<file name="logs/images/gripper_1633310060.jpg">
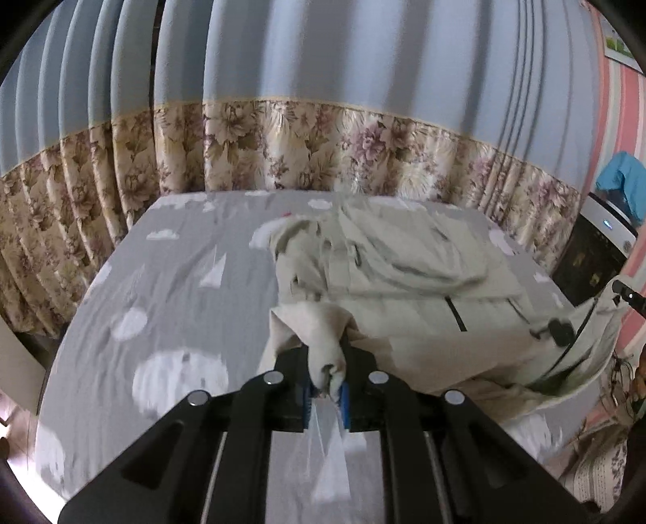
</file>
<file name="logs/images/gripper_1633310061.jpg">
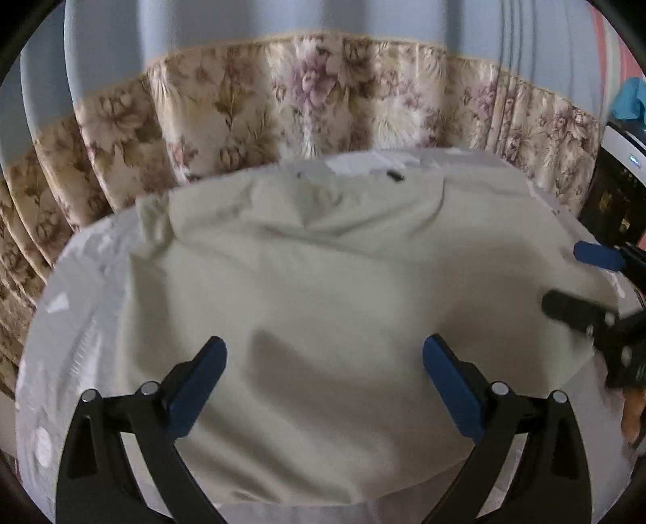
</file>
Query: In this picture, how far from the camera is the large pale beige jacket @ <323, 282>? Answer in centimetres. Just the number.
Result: 18.9
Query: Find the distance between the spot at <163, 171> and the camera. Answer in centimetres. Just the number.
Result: 44.4
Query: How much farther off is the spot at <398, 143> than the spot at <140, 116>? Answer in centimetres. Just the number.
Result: 19.4
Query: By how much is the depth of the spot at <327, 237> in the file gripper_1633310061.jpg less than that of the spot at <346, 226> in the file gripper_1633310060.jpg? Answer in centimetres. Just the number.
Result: 21.4
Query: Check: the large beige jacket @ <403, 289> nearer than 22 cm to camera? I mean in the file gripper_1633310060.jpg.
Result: no
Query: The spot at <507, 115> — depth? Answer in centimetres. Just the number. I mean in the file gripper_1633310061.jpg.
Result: 45.3
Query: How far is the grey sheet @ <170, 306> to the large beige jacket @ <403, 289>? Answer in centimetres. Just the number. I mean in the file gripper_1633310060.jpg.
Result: 33.6
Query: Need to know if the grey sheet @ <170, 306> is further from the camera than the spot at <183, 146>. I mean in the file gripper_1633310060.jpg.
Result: no
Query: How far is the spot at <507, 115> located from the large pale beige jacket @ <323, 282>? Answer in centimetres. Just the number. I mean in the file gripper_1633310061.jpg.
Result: 72.6
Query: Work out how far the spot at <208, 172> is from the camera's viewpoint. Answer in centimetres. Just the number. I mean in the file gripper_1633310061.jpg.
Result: 39.7
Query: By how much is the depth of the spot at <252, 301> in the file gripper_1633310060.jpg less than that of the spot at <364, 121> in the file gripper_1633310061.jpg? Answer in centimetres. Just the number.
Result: 19.4
